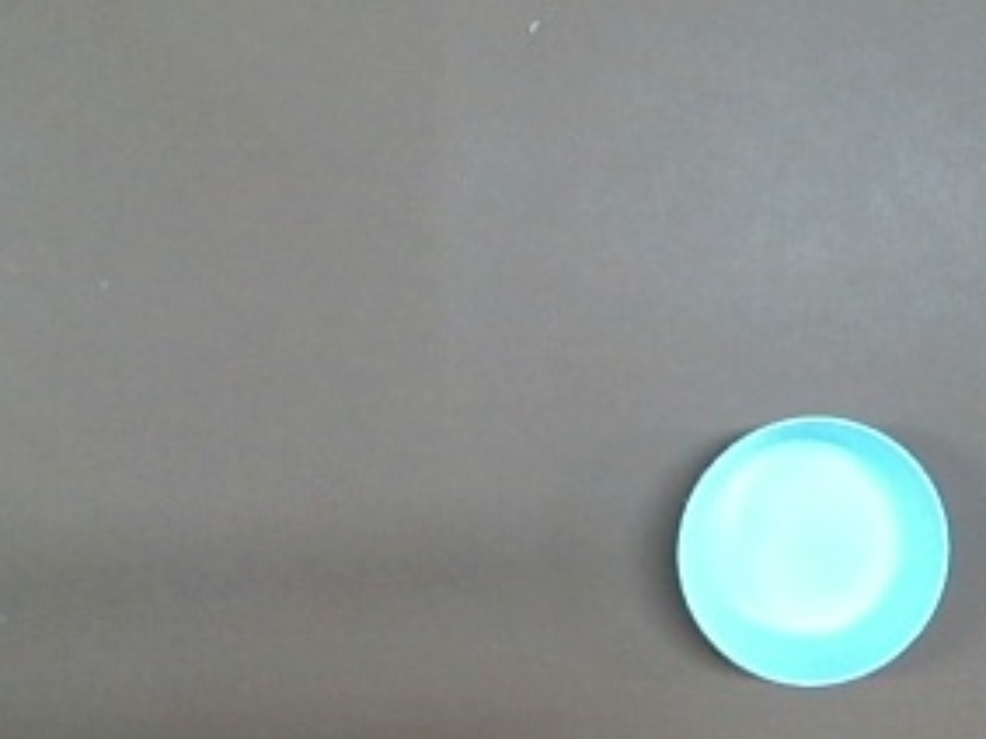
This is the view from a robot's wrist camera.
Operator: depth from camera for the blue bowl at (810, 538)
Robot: 626 millimetres
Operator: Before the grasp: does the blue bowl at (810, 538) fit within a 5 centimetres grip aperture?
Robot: nope
